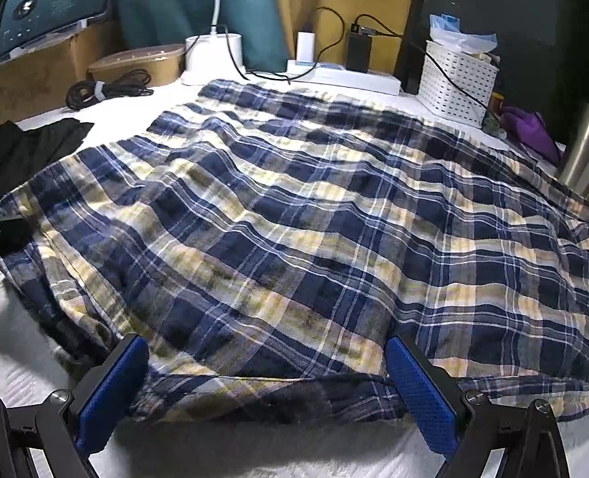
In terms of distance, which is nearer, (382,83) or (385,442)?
(385,442)

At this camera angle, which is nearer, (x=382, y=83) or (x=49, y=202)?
(x=49, y=202)

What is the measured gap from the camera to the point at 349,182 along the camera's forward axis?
0.538ft

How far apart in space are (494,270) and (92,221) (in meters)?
0.224

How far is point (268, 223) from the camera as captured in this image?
139 mm

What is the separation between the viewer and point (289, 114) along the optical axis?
23.0 centimetres

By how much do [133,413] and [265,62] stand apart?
0.498m

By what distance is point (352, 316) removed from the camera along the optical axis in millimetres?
108

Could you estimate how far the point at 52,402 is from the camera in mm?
47

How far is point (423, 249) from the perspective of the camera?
0.140 m

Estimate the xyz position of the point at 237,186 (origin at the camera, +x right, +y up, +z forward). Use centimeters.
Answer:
(-3.2, 3.0, 15.6)

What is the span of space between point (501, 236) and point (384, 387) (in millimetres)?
132

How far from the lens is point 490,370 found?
98 mm

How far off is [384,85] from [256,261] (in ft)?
1.355

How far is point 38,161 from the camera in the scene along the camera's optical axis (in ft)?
0.632

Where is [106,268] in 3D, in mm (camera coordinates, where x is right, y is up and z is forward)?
(-84, -12, 106)

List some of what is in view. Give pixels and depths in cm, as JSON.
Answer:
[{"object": "pants", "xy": [293, 217], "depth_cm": 14.3}]

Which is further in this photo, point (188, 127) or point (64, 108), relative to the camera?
point (64, 108)
